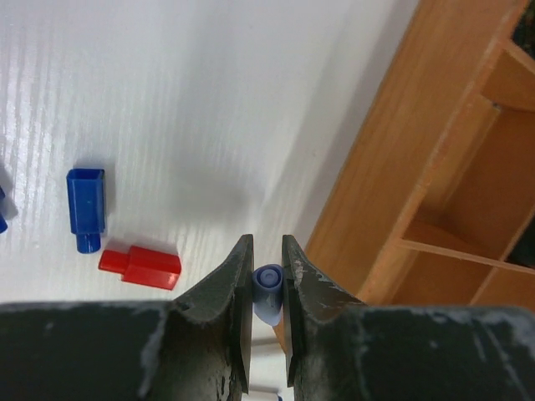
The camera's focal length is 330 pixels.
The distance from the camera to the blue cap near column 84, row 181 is five inches.
